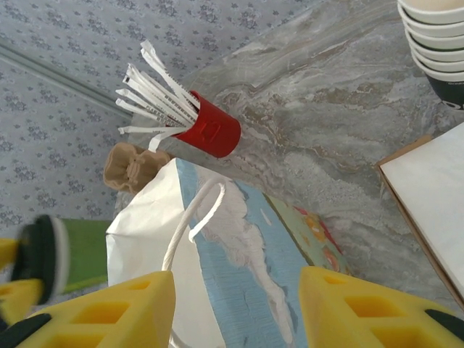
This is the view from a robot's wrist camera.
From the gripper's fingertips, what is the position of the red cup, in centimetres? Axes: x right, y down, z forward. (-3.4, -11.0, 43.1)
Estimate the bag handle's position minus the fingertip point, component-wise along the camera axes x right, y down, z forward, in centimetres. (-1.1, -2.8, 14.3)
